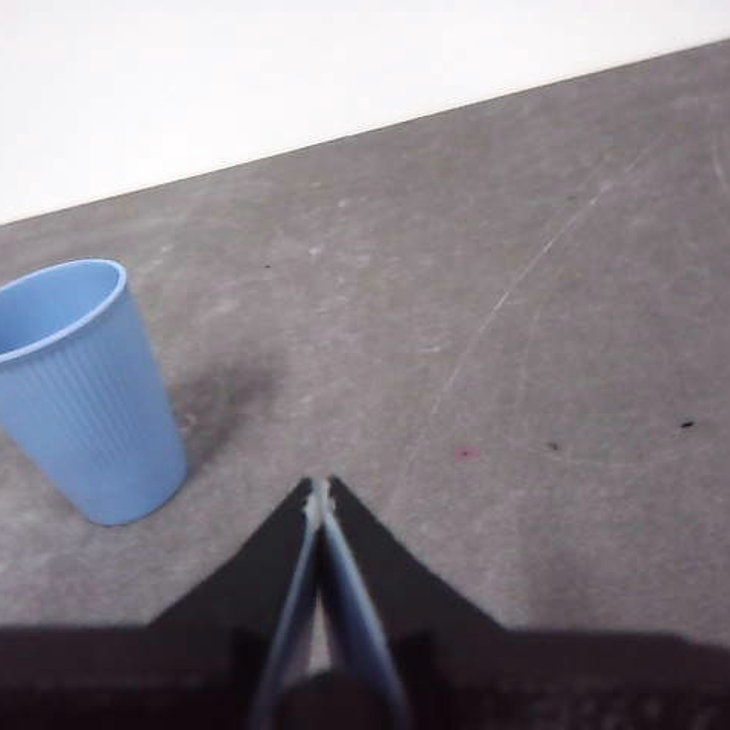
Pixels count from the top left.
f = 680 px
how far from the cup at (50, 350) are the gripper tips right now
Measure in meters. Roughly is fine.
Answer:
0.17
